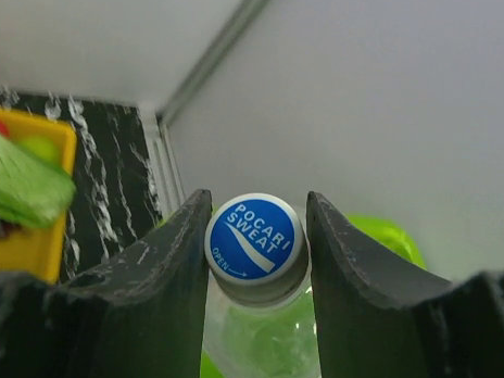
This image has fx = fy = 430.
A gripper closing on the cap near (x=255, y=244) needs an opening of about 27 millimetres.
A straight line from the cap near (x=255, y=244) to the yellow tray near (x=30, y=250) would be 562 millimetres long.
